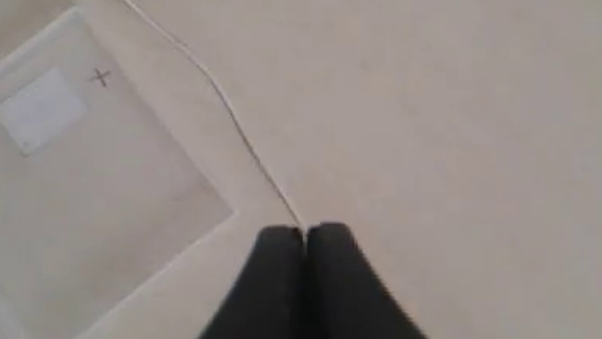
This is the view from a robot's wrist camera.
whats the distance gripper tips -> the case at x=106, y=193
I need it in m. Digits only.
0.212
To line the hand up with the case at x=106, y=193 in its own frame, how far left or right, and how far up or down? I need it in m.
0.075 left, 0.085 down
